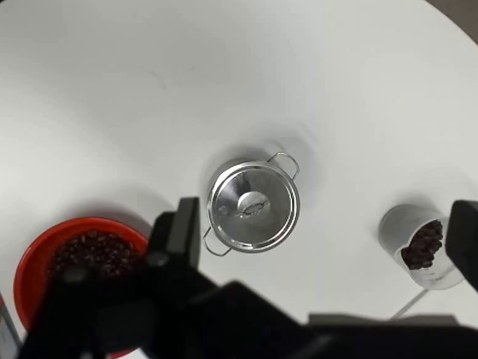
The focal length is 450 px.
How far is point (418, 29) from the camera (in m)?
0.551
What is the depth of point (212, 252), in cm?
55.9
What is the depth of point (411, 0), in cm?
54.6
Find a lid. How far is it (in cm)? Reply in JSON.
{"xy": [253, 197], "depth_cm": 48.2}
